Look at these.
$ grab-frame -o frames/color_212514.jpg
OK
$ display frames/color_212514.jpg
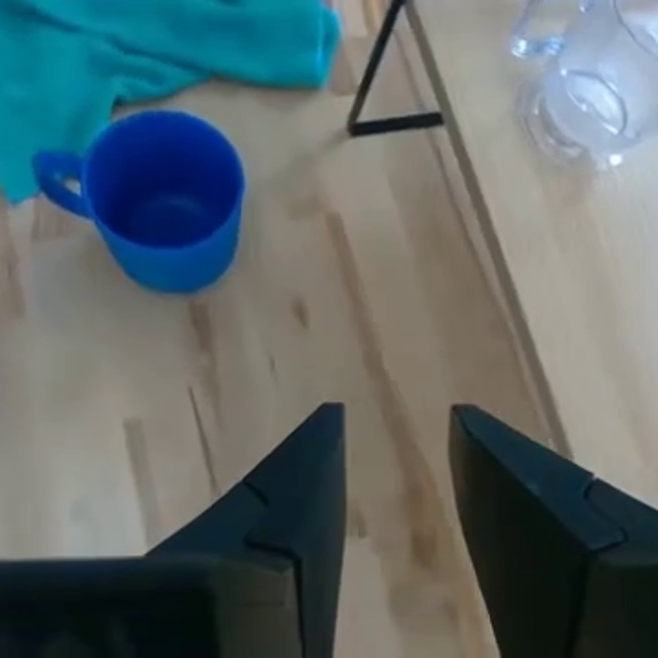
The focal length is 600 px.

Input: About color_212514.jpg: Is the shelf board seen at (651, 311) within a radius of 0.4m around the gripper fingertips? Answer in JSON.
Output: {"value": true}
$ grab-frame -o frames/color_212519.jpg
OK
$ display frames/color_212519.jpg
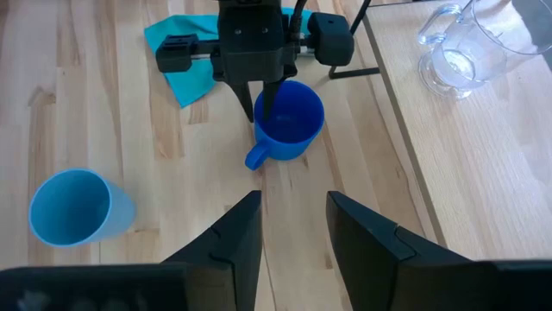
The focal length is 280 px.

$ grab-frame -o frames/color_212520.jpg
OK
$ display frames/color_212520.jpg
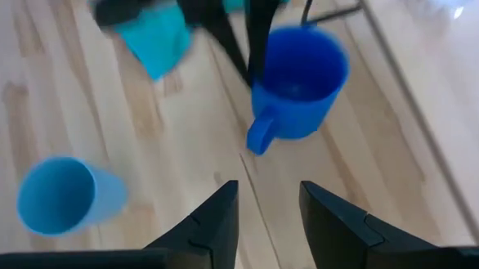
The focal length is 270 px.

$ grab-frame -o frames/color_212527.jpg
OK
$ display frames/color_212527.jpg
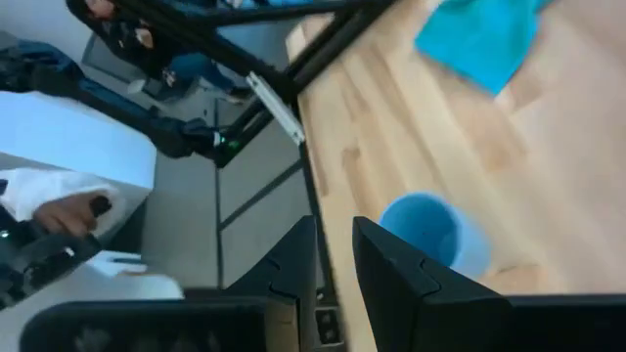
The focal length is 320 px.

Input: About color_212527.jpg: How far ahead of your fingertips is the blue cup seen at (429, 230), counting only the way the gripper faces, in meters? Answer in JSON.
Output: {"value_m": 0.181}
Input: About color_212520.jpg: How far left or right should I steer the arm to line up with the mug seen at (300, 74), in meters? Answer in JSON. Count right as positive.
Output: {"right_m": 0.041}
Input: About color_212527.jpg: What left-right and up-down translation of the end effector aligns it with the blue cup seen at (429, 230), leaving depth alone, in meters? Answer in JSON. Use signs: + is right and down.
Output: {"right_m": 0.107, "down_m": 0.107}
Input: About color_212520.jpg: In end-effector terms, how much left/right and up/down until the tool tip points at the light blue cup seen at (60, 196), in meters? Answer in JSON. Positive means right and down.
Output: {"right_m": -0.229, "down_m": 0.105}
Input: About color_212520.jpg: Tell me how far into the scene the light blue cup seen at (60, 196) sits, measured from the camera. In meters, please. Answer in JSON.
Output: {"value_m": 0.303}
